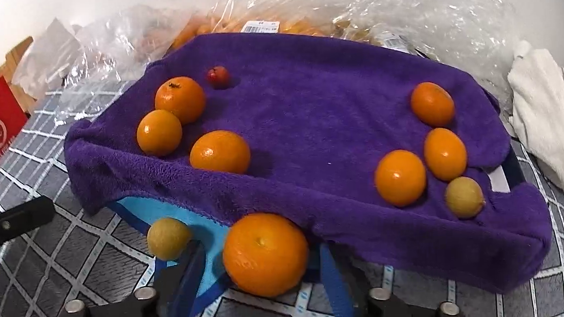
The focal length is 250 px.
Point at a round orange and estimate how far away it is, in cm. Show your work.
Location: (265, 248)
Opposite edges: (224, 246), (306, 263)
Size in pixels = sqrt((306 - 224)^2 + (263 - 246)^2) = 84 px
Actual size: about 3.8 cm
Distance = focal length * actual size / size in pixels = 250 * 3.8 / 84 = 11.3 cm
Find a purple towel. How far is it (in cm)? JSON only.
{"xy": [319, 109], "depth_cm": 19.8}
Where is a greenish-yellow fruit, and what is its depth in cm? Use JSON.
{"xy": [168, 237], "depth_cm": 12.1}
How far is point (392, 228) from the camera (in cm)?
10.0
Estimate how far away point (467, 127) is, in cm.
16.2
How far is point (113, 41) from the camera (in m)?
0.279
